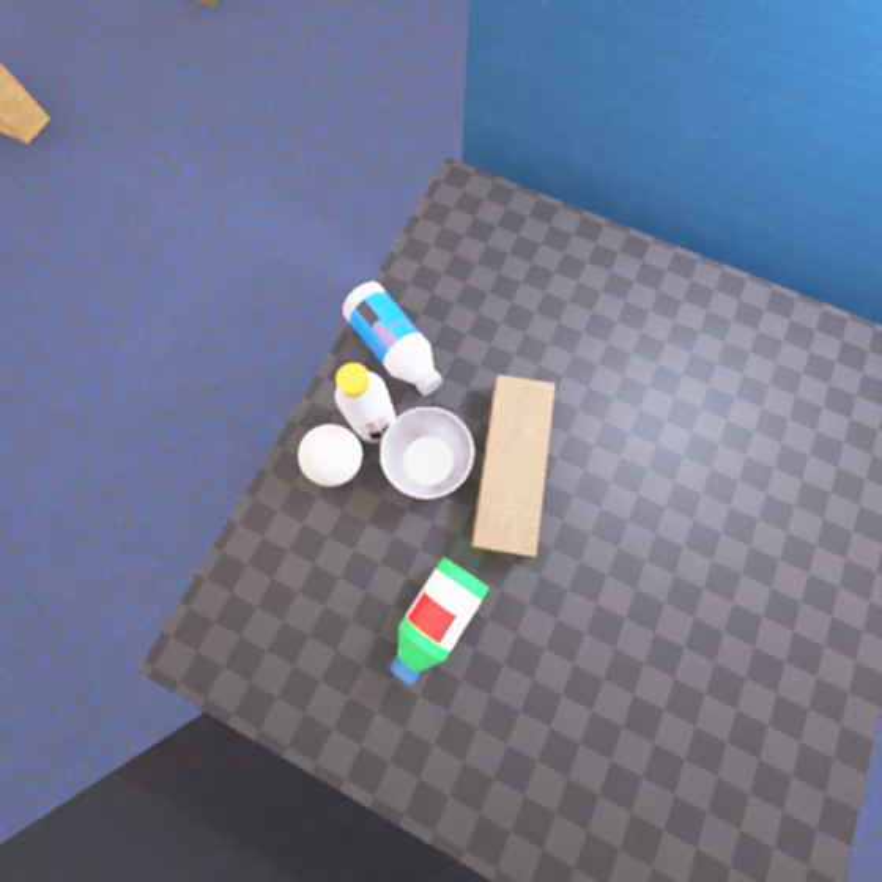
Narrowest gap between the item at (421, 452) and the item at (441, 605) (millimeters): 66 mm
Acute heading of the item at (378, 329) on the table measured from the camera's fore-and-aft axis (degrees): 36°
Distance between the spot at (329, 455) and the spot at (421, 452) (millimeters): 114 mm
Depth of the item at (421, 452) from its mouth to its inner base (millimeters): 48 mm
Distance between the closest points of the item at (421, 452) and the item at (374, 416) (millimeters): 7 mm
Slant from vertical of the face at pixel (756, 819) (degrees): 90°
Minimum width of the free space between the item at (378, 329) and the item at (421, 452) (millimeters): 28 mm
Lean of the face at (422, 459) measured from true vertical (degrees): 90°
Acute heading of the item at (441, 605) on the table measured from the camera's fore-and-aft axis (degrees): 35°
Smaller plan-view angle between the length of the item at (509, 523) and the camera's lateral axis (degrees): 80°
